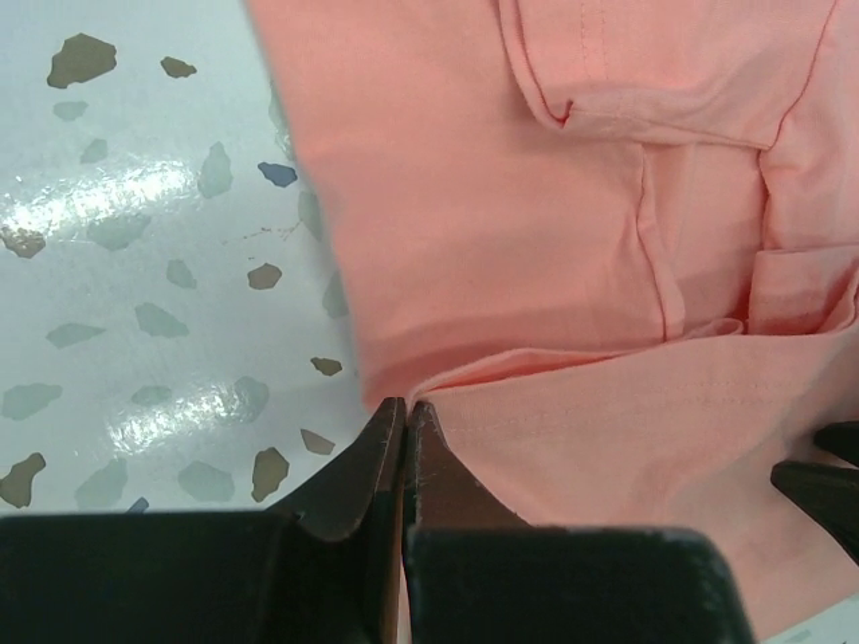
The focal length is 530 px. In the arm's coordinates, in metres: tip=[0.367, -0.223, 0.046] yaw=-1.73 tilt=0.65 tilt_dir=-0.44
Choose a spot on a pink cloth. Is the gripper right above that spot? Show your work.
Pink cloth: at (592, 200)
Going straight down, the gripper lands at: (396, 384)
Error right in the image ≈ 0.067 m
Error up in the image ≈ 0.059 m
Image right, in the arm's axes = (cos(yaw), sin(yaw)) = (cos(-1.73), sin(-1.73)) = (-0.159, -0.987)
Image up, in the arm's axes = (-sin(yaw), cos(yaw)) = (0.987, -0.159)
Move = error right × image right + error up × image up = 0.067 × (-0.159, -0.987) + 0.059 × (0.987, -0.159) = (0.048, -0.076) m
New position = tip + move = (0.367, -0.223) + (0.048, -0.076) = (0.415, -0.299) m
Distance to move = √(0.048² + (-0.076)²) = 0.090 m
Lined up (within 0.02 m)? 0.090 ≥ 0.02, so no
